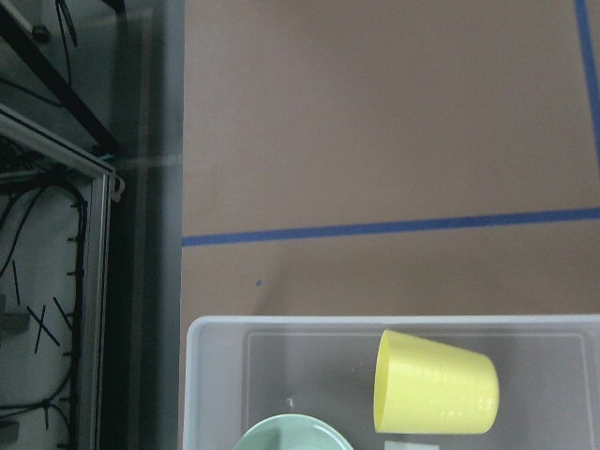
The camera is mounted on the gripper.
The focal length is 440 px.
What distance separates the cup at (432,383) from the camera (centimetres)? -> 28.8
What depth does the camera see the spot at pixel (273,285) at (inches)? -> 15.8
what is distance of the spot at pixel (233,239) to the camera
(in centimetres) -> 41.6
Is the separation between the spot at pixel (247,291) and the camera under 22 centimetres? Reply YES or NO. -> NO.
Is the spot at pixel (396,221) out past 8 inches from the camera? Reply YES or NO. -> YES.
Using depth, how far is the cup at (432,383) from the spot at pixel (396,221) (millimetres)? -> 150
